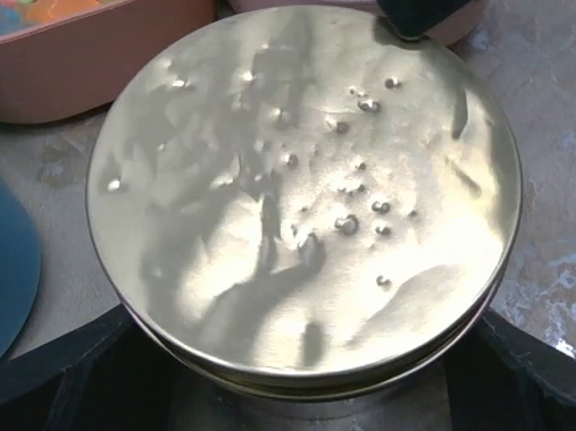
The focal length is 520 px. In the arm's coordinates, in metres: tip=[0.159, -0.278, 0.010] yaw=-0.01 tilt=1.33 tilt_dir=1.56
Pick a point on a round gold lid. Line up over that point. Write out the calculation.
Round gold lid: pixel (305, 180)
Going straight down, the gripper lands at: (313, 296)
Gap right in the picture ≈ 0.000 m
Gap up in the picture ≈ 0.001 m
Picture right, in the arm's axes = (cos(yaw), sin(yaw)) = (cos(-0.01), sin(-0.01)) = (1.000, -0.010)
Picture up, in the arm's axes = (-sin(yaw), cos(yaw)) = (0.010, 1.000)
Move = gap right × picture right + gap up × picture up = 0.000 × (1.000, -0.010) + 0.001 × (0.010, 1.000) = (0.000, 0.001) m
Target = tip + move = (0.159, -0.278) + (0.000, 0.001) = (0.159, -0.277) m
Distance to move = √(0.000² + 0.001²) = 0.001 m
Already lined up (within 0.02 m)? 0.001 < 0.02, so yes
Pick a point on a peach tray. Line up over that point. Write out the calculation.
Peach tray: pixel (49, 72)
Going straight down, the gripper lands at: (313, 296)
Gap right in the picture ≈ -0.080 m
Gap up in the picture ≈ 0.060 m
Picture right, in the arm's axes = (cos(yaw), sin(yaw)) = (cos(-0.01), sin(-0.01)) = (1.000, -0.010)
Picture up, in the arm's axes = (-sin(yaw), cos(yaw)) = (0.010, 1.000)
Move = gap right × picture right + gap up × picture up = -0.080 × (1.000, -0.010) + 0.060 × (0.010, 1.000) = (-0.079, 0.061) m
Target = tip + move = (0.159, -0.278) + (-0.079, 0.061) = (0.080, -0.217) m
Distance to move = √((-0.079)² + 0.061²) = 0.100 m
Already lined up (within 0.02 m)? 0.100 ≥ 0.02, so no
